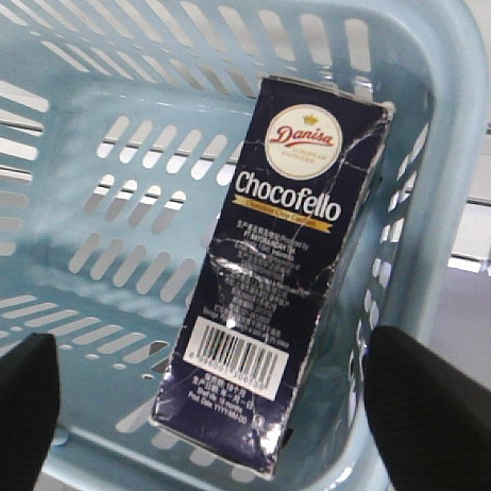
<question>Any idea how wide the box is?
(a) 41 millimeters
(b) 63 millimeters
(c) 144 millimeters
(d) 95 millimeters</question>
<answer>(a)</answer>
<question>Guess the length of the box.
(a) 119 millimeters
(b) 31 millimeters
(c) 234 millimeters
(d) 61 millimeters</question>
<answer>(a)</answer>
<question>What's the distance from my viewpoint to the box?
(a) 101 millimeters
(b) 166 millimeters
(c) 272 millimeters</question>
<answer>(b)</answer>
